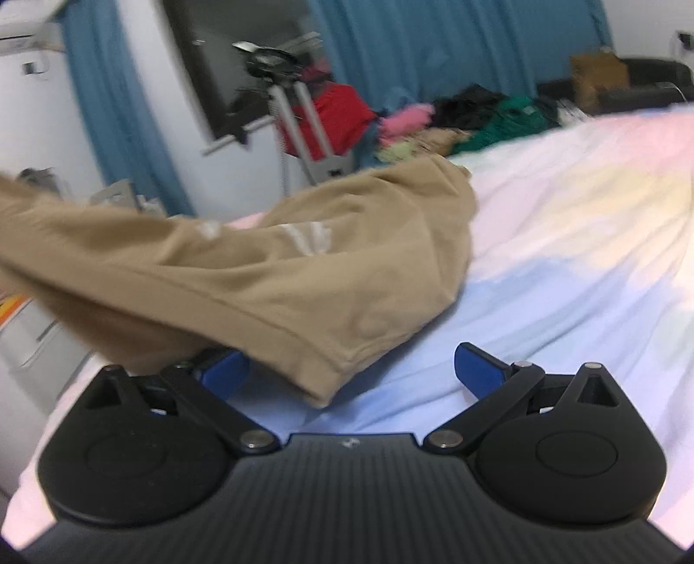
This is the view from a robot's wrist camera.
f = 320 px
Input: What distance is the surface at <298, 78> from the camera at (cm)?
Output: 106.7 cm
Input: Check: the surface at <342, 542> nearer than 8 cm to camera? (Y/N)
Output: Y
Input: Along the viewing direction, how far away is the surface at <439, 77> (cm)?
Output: 133.1 cm
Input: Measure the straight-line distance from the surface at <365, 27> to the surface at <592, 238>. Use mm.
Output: 1445 mm
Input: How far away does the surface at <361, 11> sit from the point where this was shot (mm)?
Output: 1138 mm
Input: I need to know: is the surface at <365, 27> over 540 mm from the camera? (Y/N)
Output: Y
